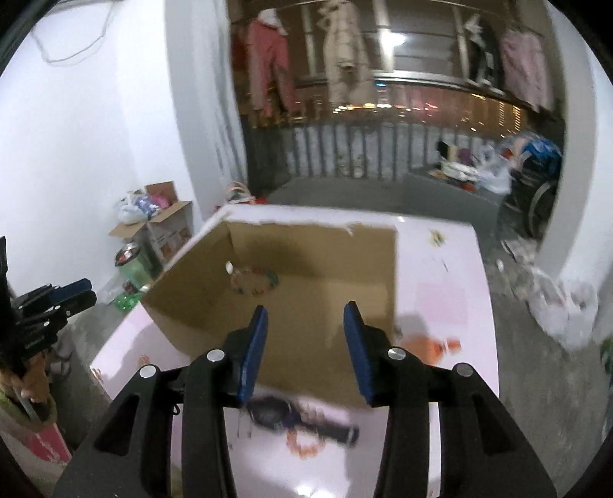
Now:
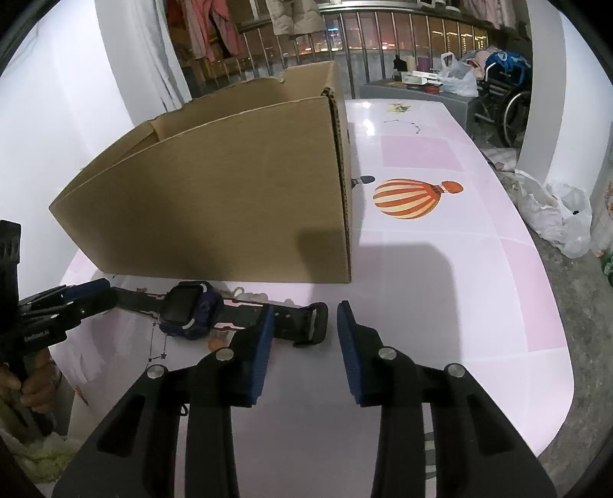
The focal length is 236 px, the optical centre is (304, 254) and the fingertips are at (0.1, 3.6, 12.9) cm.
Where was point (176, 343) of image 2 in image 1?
[258, 428]
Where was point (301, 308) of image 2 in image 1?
[345, 424]
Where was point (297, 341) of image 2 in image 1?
[340, 439]
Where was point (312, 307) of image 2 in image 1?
[352, 426]
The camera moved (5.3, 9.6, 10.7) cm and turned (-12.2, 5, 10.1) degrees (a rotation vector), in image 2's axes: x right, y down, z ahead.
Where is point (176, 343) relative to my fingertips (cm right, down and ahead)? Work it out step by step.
In image 1: (258, 428)
Lens distortion: too large to triangulate
Depth ≈ 14.4 cm
Right of the camera ≈ -9.3 cm
Down from the camera ≈ 6.5 cm
From the fingertips = (right, down, depth) − fingertips = (-9.3, 6.5, 14.4) − (0.1, 3.6, 12.9) = (-9.4, 2.9, 1.5) cm
Between the fingers? no
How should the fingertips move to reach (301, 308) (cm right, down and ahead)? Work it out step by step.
In image 1: (345, 424)
Lens distortion: too large to triangulate
Depth ≈ 13.5 cm
Right of the camera = (x − centre x) × depth / focal length = (301 − 304) × 13.5 / 236 = -0.2 cm
Down from the camera = (y − centre y) × depth / focal length = (308 − 254) × 13.5 / 236 = 3.1 cm
From the fingertips = (right, down, depth) − fingertips = (-0.2, 3.1, 13.5) − (0.1, 3.6, 12.9) = (-0.3, -0.5, 0.6) cm
Between the fingers? maybe
